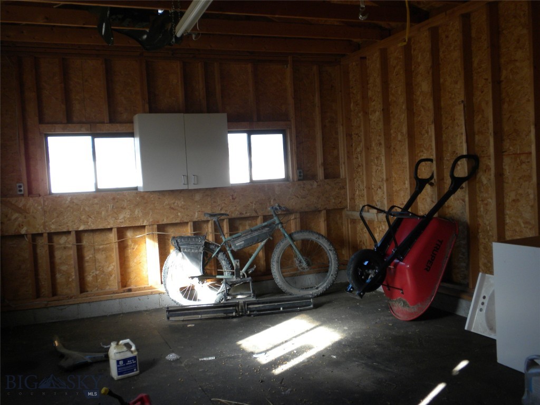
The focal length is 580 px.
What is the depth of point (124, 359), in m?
3.910
